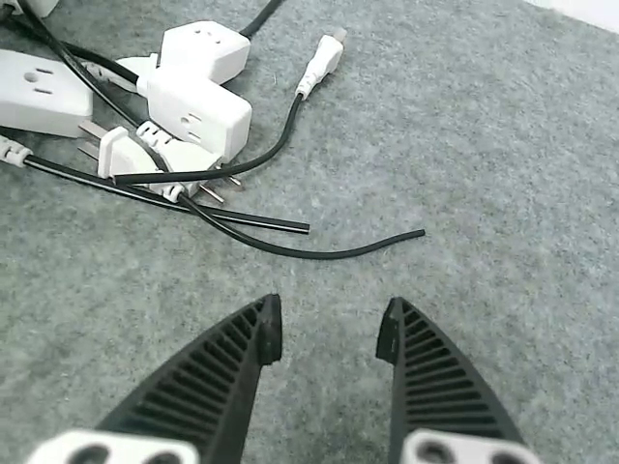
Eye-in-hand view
**Question:** Which is nearer in depth, the spot at pixel (x=212, y=100) or the spot at pixel (x=98, y=319)?
**Answer:** The spot at pixel (x=98, y=319).

**Question:** Next: the spot at pixel (x=593, y=358) or the spot at pixel (x=538, y=168), which is closer to the camera?
**Answer:** The spot at pixel (x=593, y=358).

**Question:** closer one? the spot at pixel (x=309, y=121) / the spot at pixel (x=127, y=159)
**Answer:** The spot at pixel (x=127, y=159).

**Question:** From where this photo was taken, how far away is the spot at pixel (x=440, y=243)? Answer in centimeters. No need to be exact.
**Answer:** 22 cm.

**Question:** dist the spot at pixel (x=309, y=121) to the spot at pixel (x=593, y=358)? Answer in centimeters. No need to be exact.
**Answer:** 18 cm.

